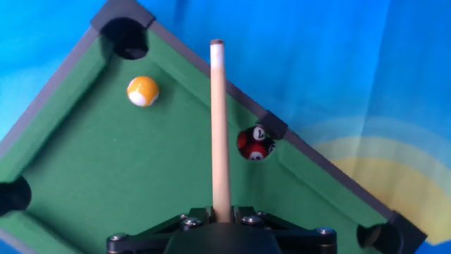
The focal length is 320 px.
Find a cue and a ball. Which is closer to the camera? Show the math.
Cue: pixel (220, 127), depth ~ 17.6 cm
Ball: pixel (143, 90), depth ~ 25.2 cm
Depths: 17.6 < 25.2
Answer: cue
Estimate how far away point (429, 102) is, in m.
0.336
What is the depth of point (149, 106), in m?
0.275
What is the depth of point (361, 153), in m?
0.349
